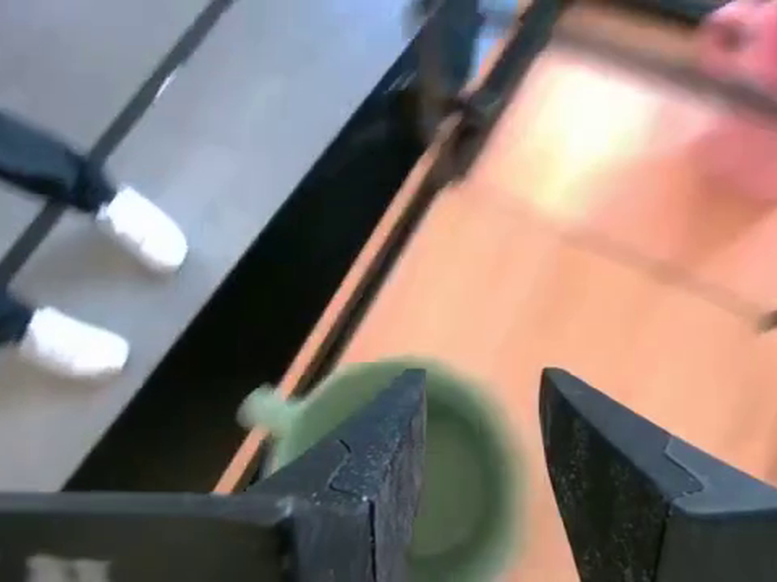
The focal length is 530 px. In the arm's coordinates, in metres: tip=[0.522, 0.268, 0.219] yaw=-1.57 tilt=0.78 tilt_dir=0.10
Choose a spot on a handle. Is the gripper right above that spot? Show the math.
Handle: pixel (267, 411)
Where the gripper would land: (484, 445)
Gap right in the image ≈ -0.081 m
Gap up in the image ≈ 0.013 m
Image right, in the arm's axes = (cos(yaw), sin(yaw)) = (cos(-1.57), sin(-1.57)) = (0.001, -1.000)
Image up, in the arm's axes = (-sin(yaw), cos(yaw)) = (1.000, 0.001)
Move = gap right * image right + gap up * image up = -0.081 * (0.001, -1.000) + 0.013 * (1.000, 0.001) = (0.013, 0.081) m
Target = tip + move = (0.522, 0.268) + (0.013, 0.081) = (0.535, 0.349) m
Distance to move = sqrt(0.013^2 + 0.081^2) = 0.082 m
Lined up (within 0.02 m)? 0.082 >= 0.02, so no
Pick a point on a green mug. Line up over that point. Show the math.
Green mug: pixel (468, 511)
Where the gripper would land: (484, 445)
Gap right in the image ≈ -0.006 m
Gap up in the image ≈ -0.022 m
Image right, in the arm's axes = (cos(yaw), sin(yaw)) = (cos(-1.57), sin(-1.57)) = (0.001, -1.000)
Image up, in the arm's axes = (-sin(yaw), cos(yaw)) = (1.000, 0.001)
Move = gap right * image right + gap up * image up = -0.006 * (0.001, -1.000) + (-0.022) * (1.000, 0.001) = (-0.022, 0.006) m
Target = tip + move = (0.522, 0.268) + (-0.022, 0.006) = (0.500, 0.274) m
Distance to move = sqrt((-0.022)^2 + 0.006^2) = 0.023 m
Lined up to begin with (within 0.02 m)? 0.023 >= 0.02, so no
